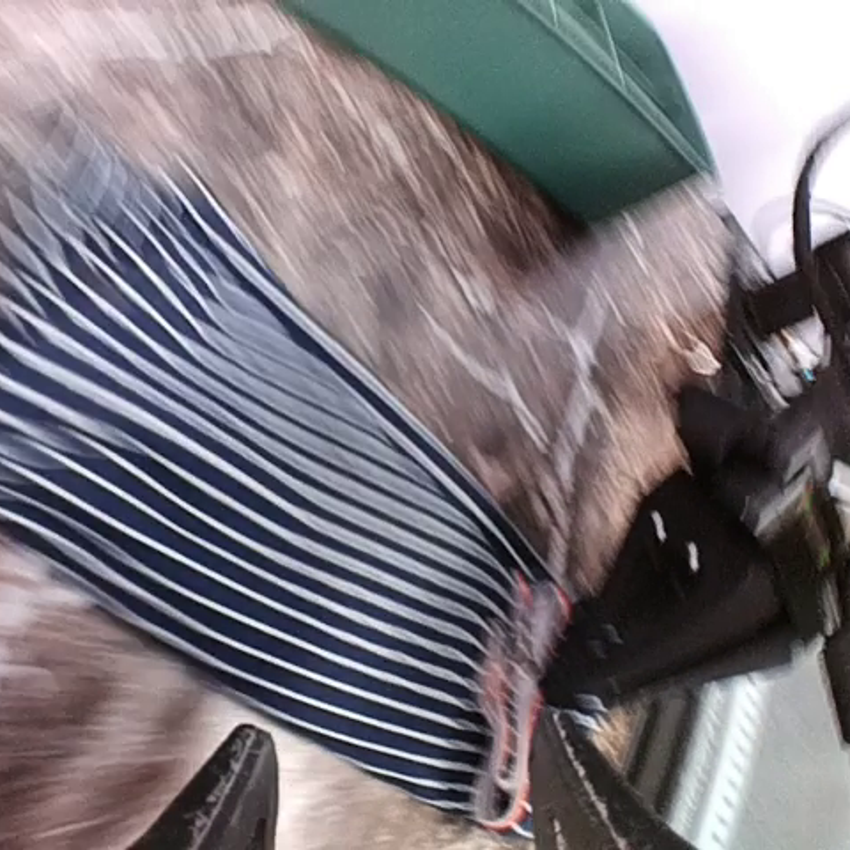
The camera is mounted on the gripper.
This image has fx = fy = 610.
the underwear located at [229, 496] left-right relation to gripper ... Left.
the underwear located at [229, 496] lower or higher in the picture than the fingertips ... Higher.
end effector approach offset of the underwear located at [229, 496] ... 8 centimetres.
